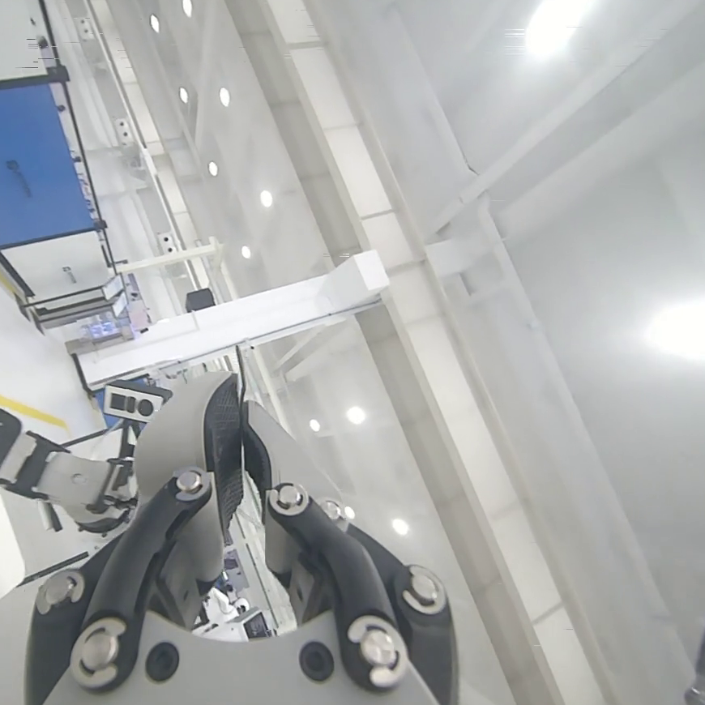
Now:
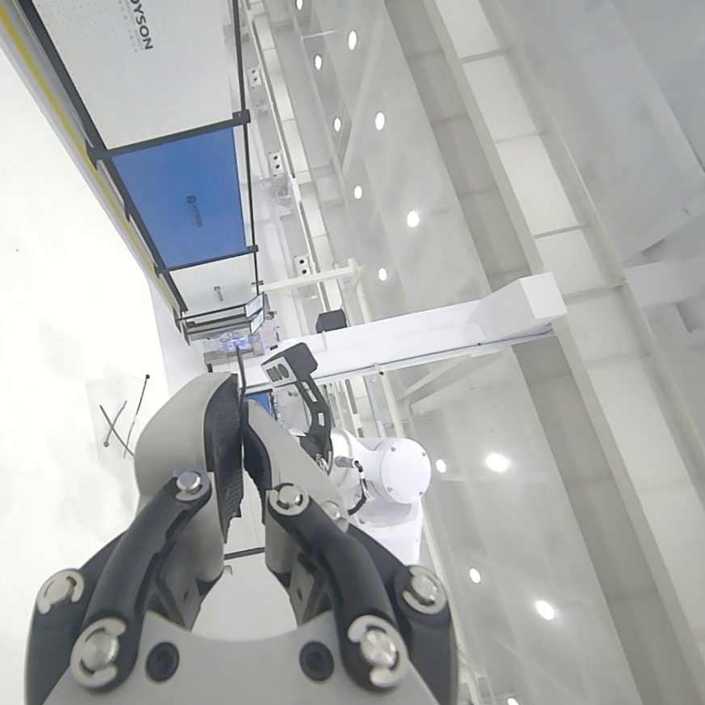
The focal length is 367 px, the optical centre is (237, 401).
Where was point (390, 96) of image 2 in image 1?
[230, 72]
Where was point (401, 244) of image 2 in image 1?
[259, 222]
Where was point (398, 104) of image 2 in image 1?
[239, 82]
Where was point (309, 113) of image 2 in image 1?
[152, 78]
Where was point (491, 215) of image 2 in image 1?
[326, 197]
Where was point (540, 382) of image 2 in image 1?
[375, 343]
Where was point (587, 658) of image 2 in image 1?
[432, 562]
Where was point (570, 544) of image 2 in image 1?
[408, 472]
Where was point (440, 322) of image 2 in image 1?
[293, 296]
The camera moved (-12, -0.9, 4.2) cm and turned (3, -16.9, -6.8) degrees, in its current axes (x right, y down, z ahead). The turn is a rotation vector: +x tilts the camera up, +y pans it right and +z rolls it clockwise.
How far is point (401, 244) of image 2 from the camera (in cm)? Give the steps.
Match in image 1: (259, 222)
Lens distortion: small
Corrected for the turn = (259, 222) rotated by (-3, 16.9, 6.8) degrees = (392, 244)
Shift in x = 392 − 401 = -9 px, too small to triangulate
Estimated depth ≈ 417.0 cm
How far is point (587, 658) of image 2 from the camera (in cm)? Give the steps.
Match in image 1: (432, 562)
Lens distortion: too large to triangulate
Estimated depth ≈ 261.8 cm
